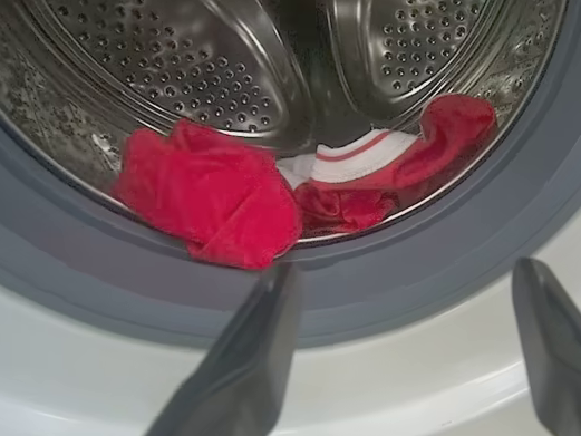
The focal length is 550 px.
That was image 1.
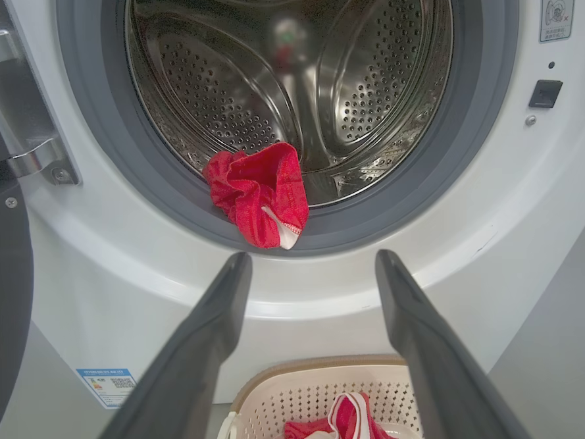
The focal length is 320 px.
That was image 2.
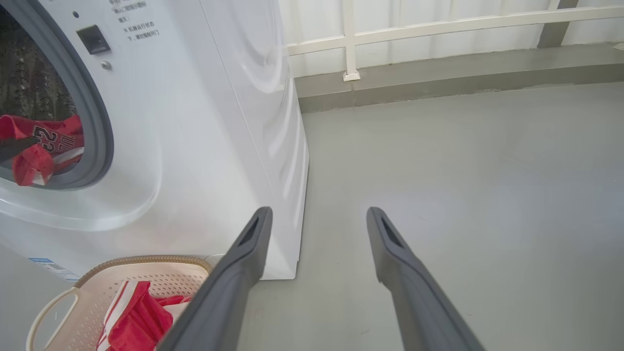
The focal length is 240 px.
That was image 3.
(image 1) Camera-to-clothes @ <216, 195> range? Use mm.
300 mm
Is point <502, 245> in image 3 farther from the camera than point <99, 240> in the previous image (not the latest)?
yes
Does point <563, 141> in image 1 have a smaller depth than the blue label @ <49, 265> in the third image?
yes
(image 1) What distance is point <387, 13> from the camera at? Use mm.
491 mm
